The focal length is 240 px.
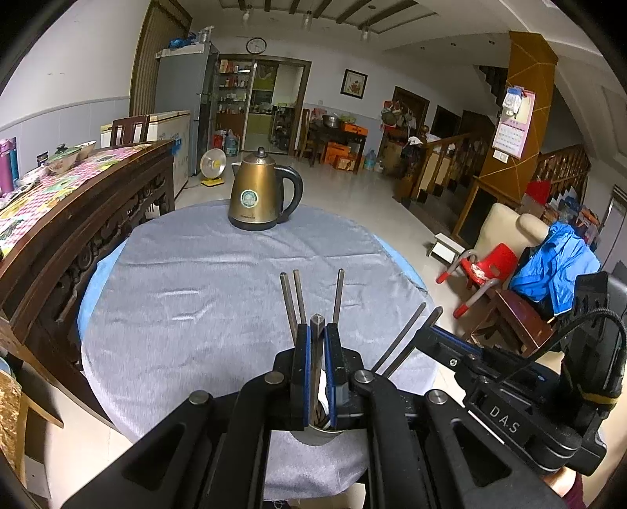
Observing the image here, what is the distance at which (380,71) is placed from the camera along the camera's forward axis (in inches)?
137.60

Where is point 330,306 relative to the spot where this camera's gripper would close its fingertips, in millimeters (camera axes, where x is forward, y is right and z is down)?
(368, 36, 45)

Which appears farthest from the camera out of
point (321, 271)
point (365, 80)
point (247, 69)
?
point (365, 80)

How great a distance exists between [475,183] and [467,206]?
25.3 centimetres

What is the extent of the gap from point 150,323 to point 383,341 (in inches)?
17.77

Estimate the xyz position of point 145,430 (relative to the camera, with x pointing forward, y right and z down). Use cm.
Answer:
(21.8, -23.6, 22.9)

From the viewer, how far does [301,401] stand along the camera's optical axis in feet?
0.23

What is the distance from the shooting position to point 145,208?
2.299 feet

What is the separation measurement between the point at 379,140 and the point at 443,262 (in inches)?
143.35

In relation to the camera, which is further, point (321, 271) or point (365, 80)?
point (365, 80)

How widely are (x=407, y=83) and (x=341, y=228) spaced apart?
16.926 feet

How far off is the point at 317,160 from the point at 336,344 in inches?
185.28

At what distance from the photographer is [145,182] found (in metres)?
0.66

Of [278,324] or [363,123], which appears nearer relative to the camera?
[278,324]

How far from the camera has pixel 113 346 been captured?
0.984 feet

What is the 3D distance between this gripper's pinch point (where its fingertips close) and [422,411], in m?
0.08

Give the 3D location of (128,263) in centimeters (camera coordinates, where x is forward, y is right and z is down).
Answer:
(46.3, -45.1, -1.3)

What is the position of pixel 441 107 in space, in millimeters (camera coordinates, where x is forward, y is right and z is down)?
(4070, 2993, -3764)

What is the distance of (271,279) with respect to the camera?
1.745 ft

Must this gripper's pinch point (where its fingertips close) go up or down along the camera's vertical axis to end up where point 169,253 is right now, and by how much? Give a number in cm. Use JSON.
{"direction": "up", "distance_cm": 7.2}

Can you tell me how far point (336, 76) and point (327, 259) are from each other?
4698 mm

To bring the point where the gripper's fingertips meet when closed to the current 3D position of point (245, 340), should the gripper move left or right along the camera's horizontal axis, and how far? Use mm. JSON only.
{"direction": "left", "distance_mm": 116}

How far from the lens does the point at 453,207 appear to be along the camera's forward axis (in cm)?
262.6

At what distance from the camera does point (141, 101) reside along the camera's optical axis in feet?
5.35

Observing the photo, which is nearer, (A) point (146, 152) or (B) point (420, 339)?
(B) point (420, 339)

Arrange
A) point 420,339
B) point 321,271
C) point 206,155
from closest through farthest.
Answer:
point 420,339 → point 321,271 → point 206,155

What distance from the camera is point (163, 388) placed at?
281mm
